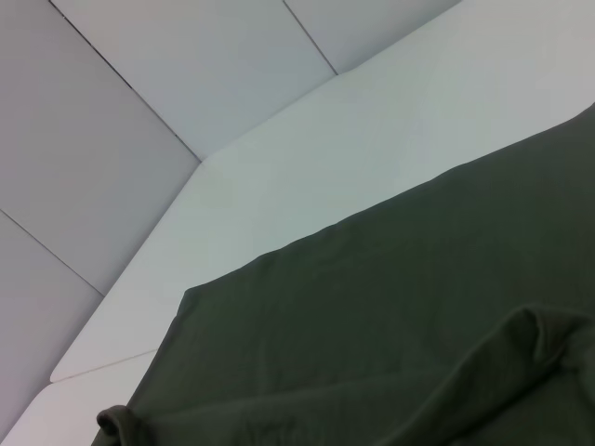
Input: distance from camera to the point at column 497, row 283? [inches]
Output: about 14.4 in
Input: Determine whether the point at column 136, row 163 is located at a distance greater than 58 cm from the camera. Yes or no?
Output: yes
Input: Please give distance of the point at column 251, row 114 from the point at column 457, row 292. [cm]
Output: about 82.2 cm
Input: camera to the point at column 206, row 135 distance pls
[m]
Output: about 1.205 m
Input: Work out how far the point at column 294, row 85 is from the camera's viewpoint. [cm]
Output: about 106.0 cm
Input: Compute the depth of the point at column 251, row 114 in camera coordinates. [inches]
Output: about 44.7 in
